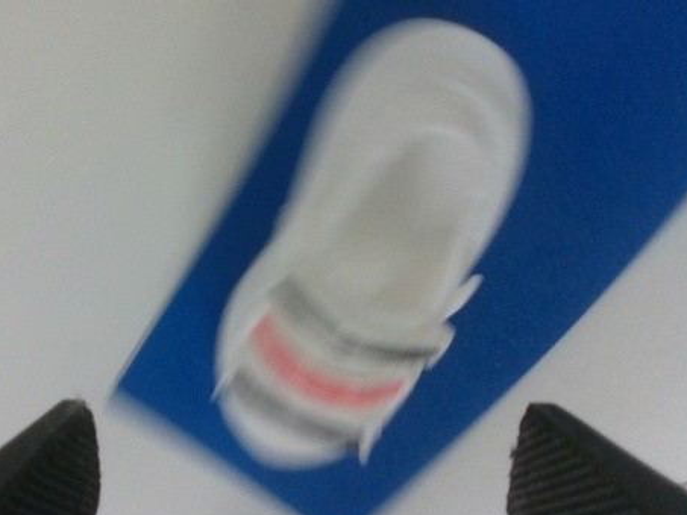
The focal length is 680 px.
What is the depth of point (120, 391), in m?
0.220
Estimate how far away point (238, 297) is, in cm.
20.0
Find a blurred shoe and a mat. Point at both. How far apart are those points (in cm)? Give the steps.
Blurred shoe: at (387, 241), depth ≈ 18.6 cm
Mat: at (643, 123), depth ≈ 16.7 cm
Gap in the image plane ≈ 6.4 cm
Depth gap = 18.6 − 16.7 = 1.9 cm
Straight-line distance = √(gap in the image plane² + depth gap²) = √(6.4² + 1.9²) = 6.7 cm
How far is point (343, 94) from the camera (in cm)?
17.7
